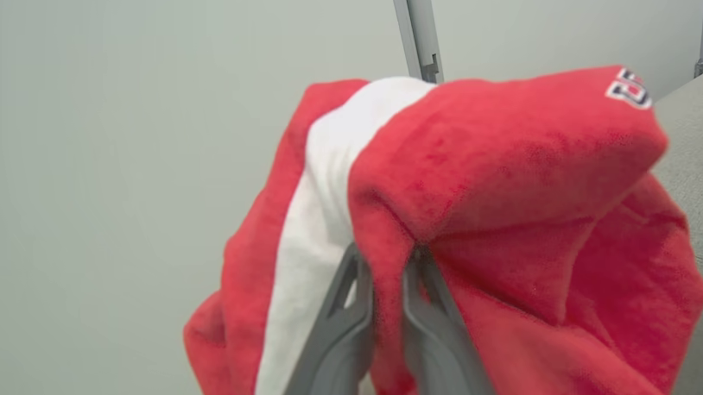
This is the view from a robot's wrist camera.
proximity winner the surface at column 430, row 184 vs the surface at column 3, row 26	The surface at column 430, row 184.
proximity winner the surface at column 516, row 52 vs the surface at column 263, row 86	The surface at column 263, row 86.
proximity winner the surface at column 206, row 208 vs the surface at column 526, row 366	The surface at column 526, row 366.
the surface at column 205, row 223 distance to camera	63.2 cm.
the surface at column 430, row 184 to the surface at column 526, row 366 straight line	4.7 cm.
